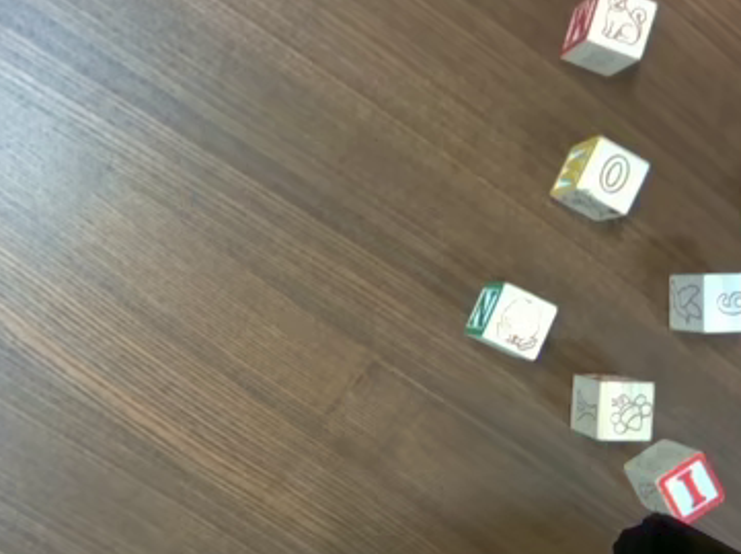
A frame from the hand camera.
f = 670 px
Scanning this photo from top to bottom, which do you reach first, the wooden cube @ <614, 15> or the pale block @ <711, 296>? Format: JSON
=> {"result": "the wooden cube"}
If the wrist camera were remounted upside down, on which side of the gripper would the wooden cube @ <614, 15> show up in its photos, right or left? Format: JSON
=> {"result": "left"}
